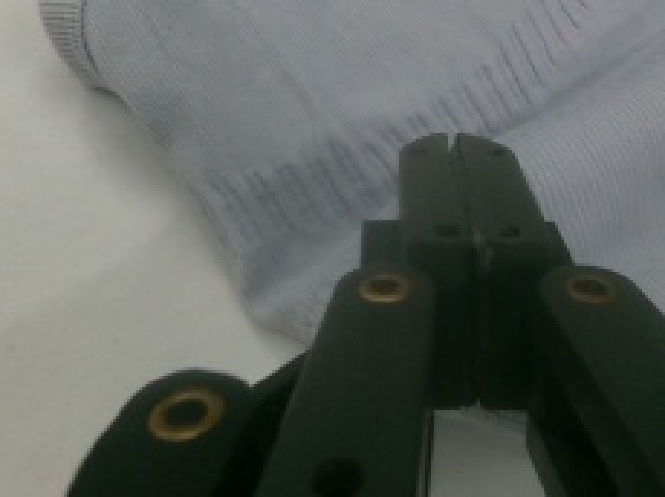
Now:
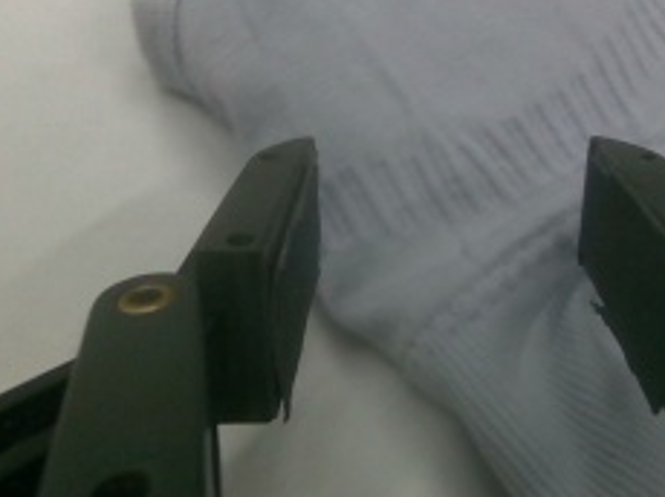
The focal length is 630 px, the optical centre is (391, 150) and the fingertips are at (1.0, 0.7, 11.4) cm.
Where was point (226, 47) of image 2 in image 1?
[132, 56]
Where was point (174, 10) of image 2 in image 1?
[80, 17]
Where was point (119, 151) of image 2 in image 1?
[43, 153]
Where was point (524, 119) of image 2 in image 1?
[429, 114]
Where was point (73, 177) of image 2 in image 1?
[0, 180]
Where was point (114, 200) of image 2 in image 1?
[40, 201]
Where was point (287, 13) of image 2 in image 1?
[192, 19]
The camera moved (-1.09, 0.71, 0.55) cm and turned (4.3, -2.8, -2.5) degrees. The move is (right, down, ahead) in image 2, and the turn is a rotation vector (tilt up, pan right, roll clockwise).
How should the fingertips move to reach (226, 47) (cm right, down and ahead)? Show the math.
Same point in image 1: (132, 56)
Lens distortion: small
With the camera's turn undone = (132, 56) rotated by (-4.3, 2.8, 2.5) degrees = (173, 95)
Shift in x = 173 - 226 = -53 px
Pixels from centre = 173 - 391 = -218 px
Depth = (focal length * move right - pixels from centre * move ahead) / shift = (630 * (-1.09) - (-218) * 0.55) / (-53) = (-686.7 - (-119.9)) / (-53) = -566.8 / (-53) = 10.7 cm
Right of the camera = (x - centre x) * depth / focal length = (226 - 391) * 10.7 / 630 = -2.8 cm
Down from the camera = (y - centre y) * depth / focal length = (47 - 150) * 10.7 / 630 = -1.7 cm
Offset = (right, down, depth) - fingertips = (-2.8, -1.7, 10.7) - (1.0, 0.7, 11.4) = (-3.8, -2.4, -0.7) cm
Between the fingers? no
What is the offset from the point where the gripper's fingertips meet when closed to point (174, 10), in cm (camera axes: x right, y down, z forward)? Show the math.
Same point in image 1: (80, 17)
Lens distortion: small
With the camera's turn undone = (80, 17) rotated by (-4.3, 2.8, 2.5) degrees = (126, 56)
Shift in x = 126 - 174 = -48 px
Pixels from centre = 126 - 391 = -265 px
Depth = (focal length * move right - pixels from centre * move ahead) / shift = (630 * (-1.09) - (-265) * 0.55) / (-48) = (-686.7 - (-145.75)) / (-48) = -540.95 / (-48) = 11.3 cm
Right of the camera = (x - centre x) * depth / focal length = (174 - 391) * 11.3 / 630 = -3.9 cm
Down from the camera = (y - centre y) * depth / focal length = (10 - 150) * 11.3 / 630 = -2.5 cm
Offset = (right, down, depth) - fingertips = (-3.9, -2.5, 11.3) - (1.0, 0.7, 11.4) = (-4.9, -3.2, -0.1) cm
Between the fingers? no
